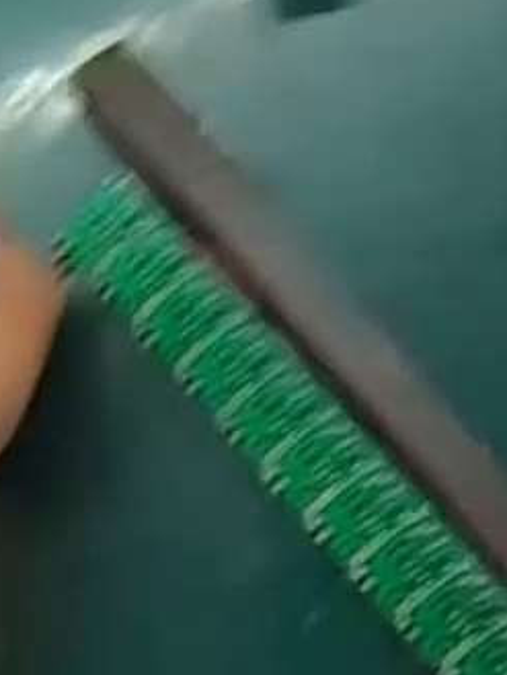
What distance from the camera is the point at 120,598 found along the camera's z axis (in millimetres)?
359

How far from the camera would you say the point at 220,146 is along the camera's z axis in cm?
34.5

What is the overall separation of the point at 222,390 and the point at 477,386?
2.86 inches

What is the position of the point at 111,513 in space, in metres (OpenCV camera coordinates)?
(-0.045, 0.056, 0.363)

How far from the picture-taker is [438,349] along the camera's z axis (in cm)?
33.5

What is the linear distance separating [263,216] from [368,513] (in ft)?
0.298

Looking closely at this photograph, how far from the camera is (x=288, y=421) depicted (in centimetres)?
33.7

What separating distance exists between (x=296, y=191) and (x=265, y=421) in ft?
0.220

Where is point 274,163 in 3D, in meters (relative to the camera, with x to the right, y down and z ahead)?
(0.006, -0.051, 0.344)

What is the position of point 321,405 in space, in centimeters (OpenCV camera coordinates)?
(1.9, 2.0, 33.5)

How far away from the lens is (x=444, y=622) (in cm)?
33.1

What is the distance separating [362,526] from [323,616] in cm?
3.3

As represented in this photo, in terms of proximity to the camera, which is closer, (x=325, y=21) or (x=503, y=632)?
(x=503, y=632)

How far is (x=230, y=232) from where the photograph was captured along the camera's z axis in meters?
0.338

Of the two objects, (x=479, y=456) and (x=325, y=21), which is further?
(x=325, y=21)

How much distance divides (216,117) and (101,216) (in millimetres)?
45

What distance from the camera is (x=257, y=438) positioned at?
33.8cm

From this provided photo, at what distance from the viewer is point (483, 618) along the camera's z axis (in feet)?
1.079

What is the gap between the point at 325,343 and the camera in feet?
1.103

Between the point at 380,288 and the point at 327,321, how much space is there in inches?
0.70
